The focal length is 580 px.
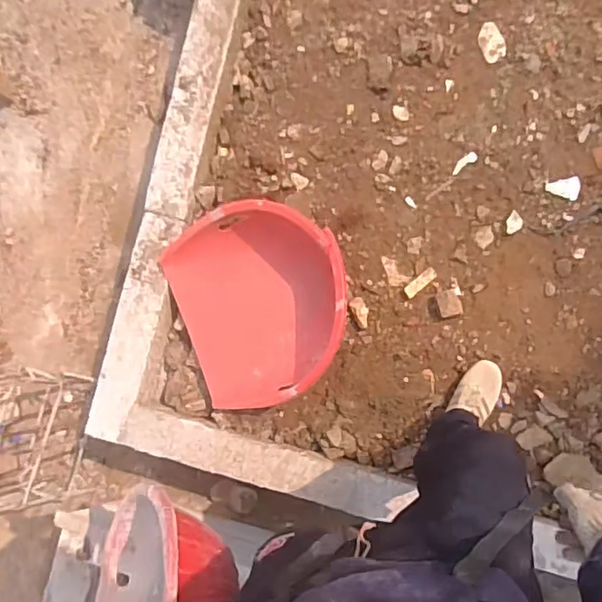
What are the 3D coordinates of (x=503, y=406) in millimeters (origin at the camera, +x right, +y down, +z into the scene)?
(473, 245, 1281)

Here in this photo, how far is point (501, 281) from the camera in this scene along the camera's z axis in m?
1.329

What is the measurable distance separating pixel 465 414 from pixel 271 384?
1.551 ft

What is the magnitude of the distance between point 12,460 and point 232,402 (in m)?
0.884

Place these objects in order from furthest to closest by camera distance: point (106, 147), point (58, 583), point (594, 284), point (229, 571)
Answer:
point (106, 147), point (58, 583), point (594, 284), point (229, 571)

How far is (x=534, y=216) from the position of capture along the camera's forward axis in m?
1.333

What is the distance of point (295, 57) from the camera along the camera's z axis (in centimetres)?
151.4

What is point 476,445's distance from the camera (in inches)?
34.78

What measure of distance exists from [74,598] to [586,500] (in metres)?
1.283

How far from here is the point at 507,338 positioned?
1302 mm

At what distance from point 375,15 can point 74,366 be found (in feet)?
4.382

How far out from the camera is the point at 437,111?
1413 mm

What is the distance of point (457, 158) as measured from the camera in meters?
1.389

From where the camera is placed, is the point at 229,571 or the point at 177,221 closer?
the point at 229,571

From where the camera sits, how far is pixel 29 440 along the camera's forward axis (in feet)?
6.257

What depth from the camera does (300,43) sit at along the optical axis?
1.511 meters

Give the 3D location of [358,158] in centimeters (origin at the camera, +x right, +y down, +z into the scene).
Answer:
(14.5, -32.1, 143.5)

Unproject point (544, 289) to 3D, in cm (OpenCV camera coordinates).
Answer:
(56.6, -2.4, 130.5)

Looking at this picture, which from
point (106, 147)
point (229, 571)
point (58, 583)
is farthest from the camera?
point (106, 147)

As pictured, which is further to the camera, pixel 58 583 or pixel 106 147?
pixel 106 147

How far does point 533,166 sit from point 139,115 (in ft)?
4.095

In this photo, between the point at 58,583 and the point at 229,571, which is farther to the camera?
the point at 58,583

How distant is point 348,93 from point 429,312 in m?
0.548
